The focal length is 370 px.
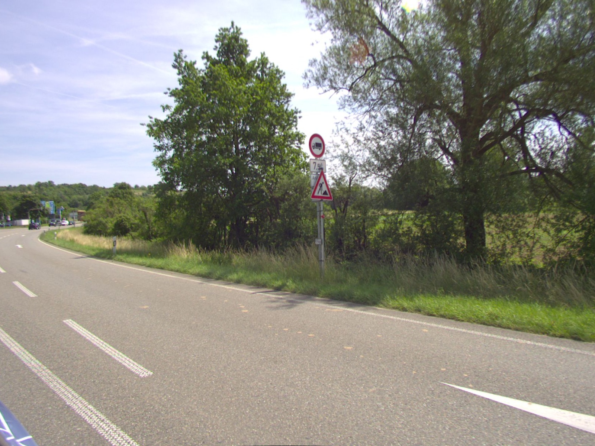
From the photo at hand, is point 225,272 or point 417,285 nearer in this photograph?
point 417,285

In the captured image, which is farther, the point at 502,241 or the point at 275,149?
the point at 275,149

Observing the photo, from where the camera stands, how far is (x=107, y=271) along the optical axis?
12.7 metres

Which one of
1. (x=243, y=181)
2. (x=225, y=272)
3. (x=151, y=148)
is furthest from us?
(x=151, y=148)

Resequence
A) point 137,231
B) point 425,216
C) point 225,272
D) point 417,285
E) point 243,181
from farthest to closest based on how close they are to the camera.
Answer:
1. point 137,231
2. point 243,181
3. point 425,216
4. point 225,272
5. point 417,285

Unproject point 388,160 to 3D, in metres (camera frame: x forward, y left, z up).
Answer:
(13.22, -3.23, 2.17)

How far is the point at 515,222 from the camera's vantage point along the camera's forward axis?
12924 millimetres

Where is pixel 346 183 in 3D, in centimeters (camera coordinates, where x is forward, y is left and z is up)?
(1681, -219, 173)

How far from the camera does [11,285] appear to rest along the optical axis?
9581 millimetres

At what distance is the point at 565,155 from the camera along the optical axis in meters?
13.3

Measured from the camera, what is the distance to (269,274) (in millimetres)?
10828

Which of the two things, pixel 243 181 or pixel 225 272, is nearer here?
pixel 225 272

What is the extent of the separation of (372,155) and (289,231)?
21.6 ft

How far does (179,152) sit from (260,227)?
266 inches

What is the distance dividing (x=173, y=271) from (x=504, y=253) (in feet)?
39.9

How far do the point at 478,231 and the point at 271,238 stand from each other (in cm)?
936

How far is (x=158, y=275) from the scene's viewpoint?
11628 millimetres

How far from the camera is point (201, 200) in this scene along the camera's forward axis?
79.3ft

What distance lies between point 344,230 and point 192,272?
7.32 metres

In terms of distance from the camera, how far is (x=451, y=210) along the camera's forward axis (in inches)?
555

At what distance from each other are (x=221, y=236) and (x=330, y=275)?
624 inches

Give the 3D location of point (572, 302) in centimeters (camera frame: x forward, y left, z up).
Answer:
(654, -476, -134)

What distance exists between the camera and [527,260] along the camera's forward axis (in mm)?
12501
